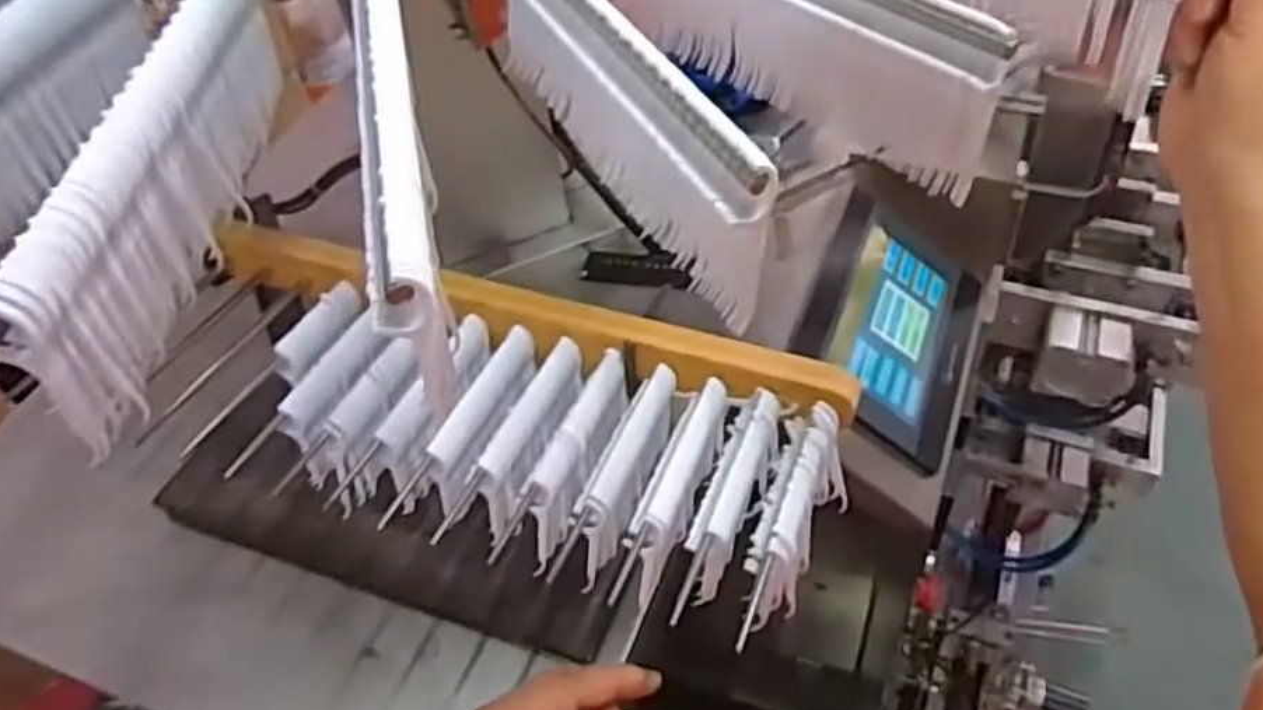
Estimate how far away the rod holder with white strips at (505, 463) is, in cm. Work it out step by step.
Opposite edges: (192, 440), (799, 590)
True size ≈ 32.4 cm
Apparent size = √((799 - 192)² + (590 - 440)²) = 625 px
Focal length ≈ 900 px
Distance = focal length × true size / apparent size = 900 × 32.4 / 625 = 46.7 cm
